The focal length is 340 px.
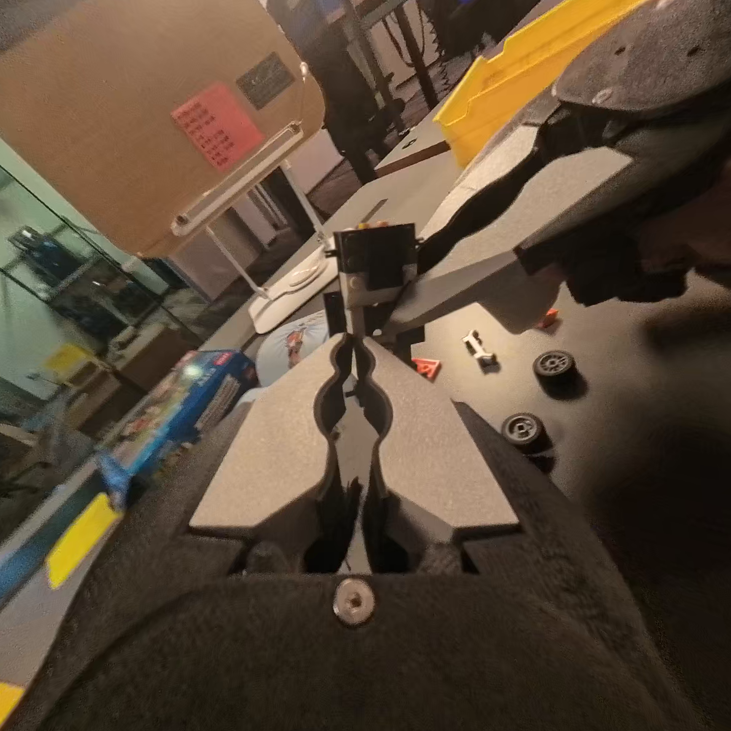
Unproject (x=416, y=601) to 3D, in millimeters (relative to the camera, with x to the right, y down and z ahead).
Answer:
(7, 35, 50)

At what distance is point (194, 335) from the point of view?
276.9 centimetres

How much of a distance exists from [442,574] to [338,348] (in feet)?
0.262

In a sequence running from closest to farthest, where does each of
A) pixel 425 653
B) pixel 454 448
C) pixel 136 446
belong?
1. pixel 425 653
2. pixel 454 448
3. pixel 136 446

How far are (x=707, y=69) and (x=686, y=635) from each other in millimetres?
173

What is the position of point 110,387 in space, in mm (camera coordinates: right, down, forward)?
(-1866, 164, 2430)

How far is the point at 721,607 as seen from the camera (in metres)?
0.111

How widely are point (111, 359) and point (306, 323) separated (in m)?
3.371

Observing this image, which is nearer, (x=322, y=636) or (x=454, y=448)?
(x=322, y=636)

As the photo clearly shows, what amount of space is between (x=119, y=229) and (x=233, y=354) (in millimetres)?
211

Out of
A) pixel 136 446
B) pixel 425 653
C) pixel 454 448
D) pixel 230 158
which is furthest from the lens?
pixel 230 158

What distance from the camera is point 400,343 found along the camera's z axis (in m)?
0.168

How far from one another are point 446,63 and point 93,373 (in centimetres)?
429.8

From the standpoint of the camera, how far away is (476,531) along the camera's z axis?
0.064 metres

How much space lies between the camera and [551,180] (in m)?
0.126

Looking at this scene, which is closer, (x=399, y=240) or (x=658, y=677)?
(x=658, y=677)

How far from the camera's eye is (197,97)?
0.417 meters

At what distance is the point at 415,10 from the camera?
307.4cm

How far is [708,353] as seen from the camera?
0.542ft

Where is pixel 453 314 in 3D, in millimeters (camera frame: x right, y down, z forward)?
(73, -42, 286)

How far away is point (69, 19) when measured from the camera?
36.7 cm

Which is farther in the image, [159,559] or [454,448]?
[454,448]

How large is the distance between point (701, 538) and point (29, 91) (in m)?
0.643
